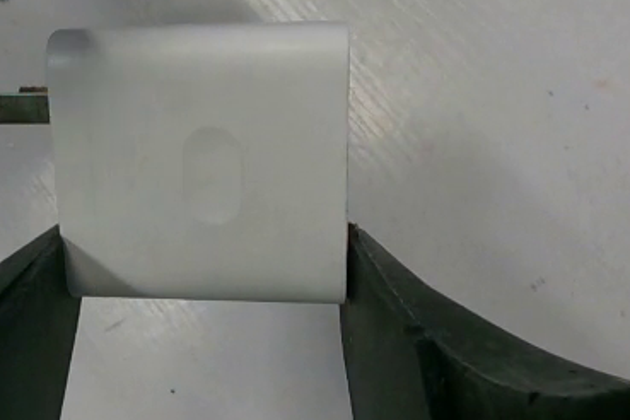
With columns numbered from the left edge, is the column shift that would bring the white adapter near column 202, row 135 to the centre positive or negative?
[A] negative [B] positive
[B] positive
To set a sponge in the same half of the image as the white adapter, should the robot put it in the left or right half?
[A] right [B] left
[B] left
